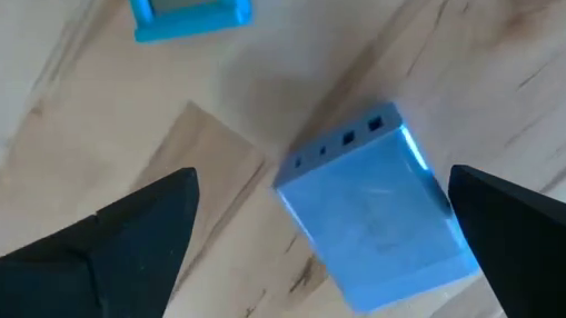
A gripper closing on the blue-grey block needs an opening of about 0.043 metres.
The estimated depth of the blue-grey block from the camera is 0.109 metres.
